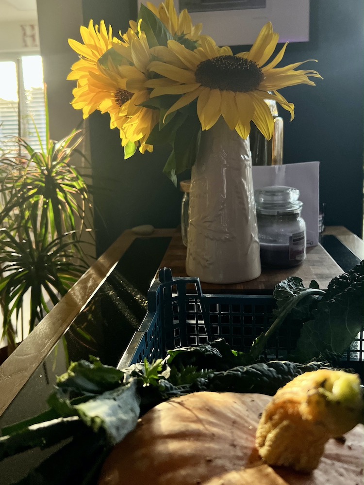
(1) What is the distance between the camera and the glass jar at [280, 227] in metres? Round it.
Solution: 0.95
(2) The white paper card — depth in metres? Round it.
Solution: 1.13
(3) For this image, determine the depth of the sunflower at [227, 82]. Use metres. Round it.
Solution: 0.79
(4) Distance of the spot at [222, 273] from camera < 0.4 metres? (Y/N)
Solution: N.
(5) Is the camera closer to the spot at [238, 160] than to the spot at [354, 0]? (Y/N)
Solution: Y.
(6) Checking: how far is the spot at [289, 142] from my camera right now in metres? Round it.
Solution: 1.39
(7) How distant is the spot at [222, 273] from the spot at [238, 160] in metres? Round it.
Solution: 0.15
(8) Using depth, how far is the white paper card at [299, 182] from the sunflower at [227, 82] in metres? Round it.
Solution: 0.39
